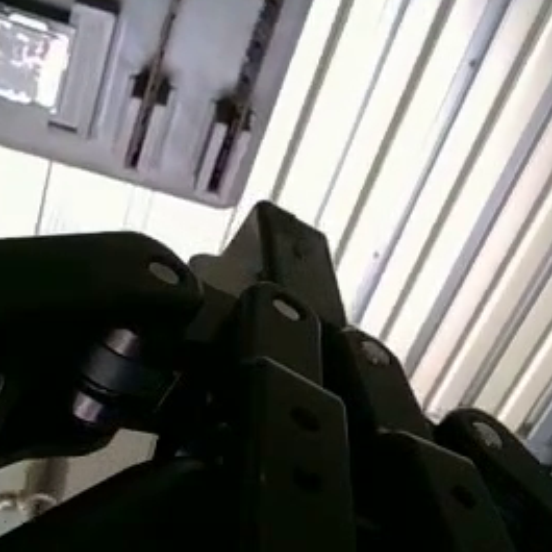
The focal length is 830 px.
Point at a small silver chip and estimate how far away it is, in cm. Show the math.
Position in the image: (23, 51)
Opposite edges: (10, 101), (32, 16)
Span in the image = √((32 − 10)² + (101 − 16)²) = 88 px
Physical span ≈ 3.5 cm
Depth = focal length × physical span ÷ span in the image = 830 × 3.5 ÷ 88 = 33.0 cm
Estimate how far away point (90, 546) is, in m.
0.076
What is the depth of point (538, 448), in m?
0.460
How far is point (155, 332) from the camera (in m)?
0.110
